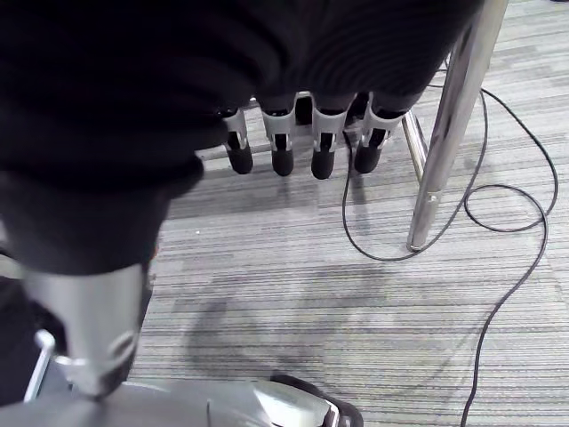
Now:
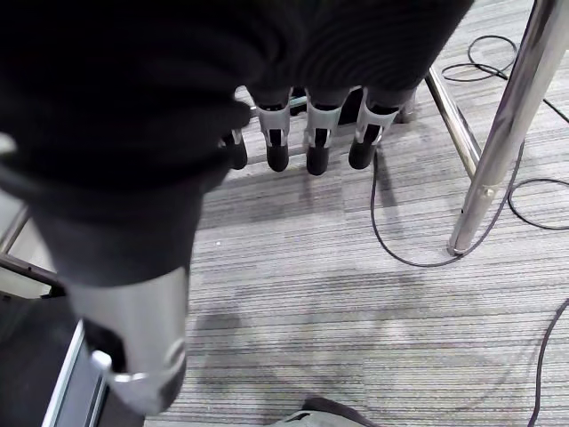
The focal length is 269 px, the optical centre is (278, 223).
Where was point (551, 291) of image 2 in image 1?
[493, 286]
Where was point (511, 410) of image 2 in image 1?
[447, 389]
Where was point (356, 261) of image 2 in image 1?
[325, 254]
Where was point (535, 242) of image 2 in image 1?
[484, 242]
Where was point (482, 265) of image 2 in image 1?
[435, 261]
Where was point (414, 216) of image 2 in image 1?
[381, 214]
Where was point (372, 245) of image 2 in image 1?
[340, 240]
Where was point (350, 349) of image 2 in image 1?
[313, 332]
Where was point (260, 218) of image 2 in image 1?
[239, 209]
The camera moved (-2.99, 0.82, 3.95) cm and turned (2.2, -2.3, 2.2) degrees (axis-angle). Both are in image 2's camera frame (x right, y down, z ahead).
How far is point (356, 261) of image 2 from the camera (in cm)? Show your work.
Same point in image 1: (325, 254)
Lens distortion: small
Without the rotation = (325, 254) rotated by (-2.2, 2.3, -2.2) degrees = (338, 263)
Shift in x = 338 − 356 = -18 px
Pixels from centre = 338 − 278 = 60 px
Depth = (focal length × move right − pixels from centre × move ahead) / shift = (269 × (-2.99) − 60 × 3.95) / (-18) = (-804.31 − 237) / (-18) = -1041.31 / (-18) = 57.9 cm
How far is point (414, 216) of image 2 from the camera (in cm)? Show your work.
Same point in image 1: (381, 214)
Lens distortion: small
Without the rotation = (381, 214) rotated by (-2.2, 2.3, -2.2) degrees = (393, 220)
Shift in x = 393 − 414 = -21 px
Pixels from centre = 393 − 278 = 115 px
Depth = (focal length × move right − pixels from centre × move ahead) / shift = (269 × (-2.99) − 115 × 3.95) / (-21) = (-804.31 − 454.25) / (-21) = -1258.56 / (-21) = 59.9 cm
